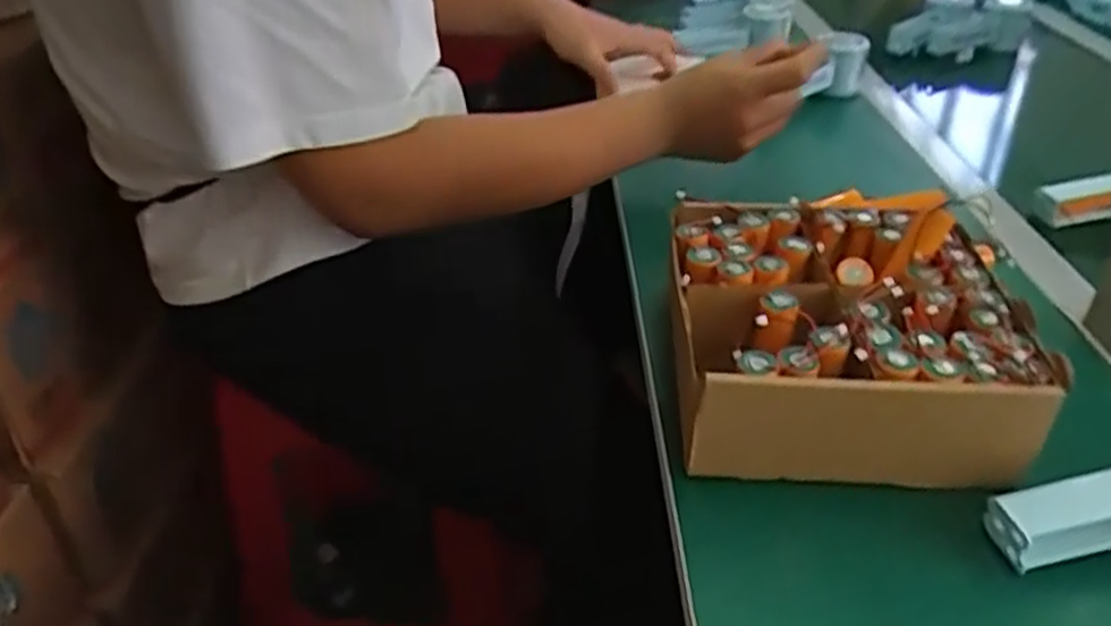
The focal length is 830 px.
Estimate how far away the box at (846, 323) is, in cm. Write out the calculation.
Opposite edges: (673, 363), (1071, 363)
Physical span ≈ 24.3 cm
Span in the image = 1071 - 673 = 398 px
Distance from the camera = focal length · physical span / span in the image = 830 · 24.3 / 398 = 50.7 cm
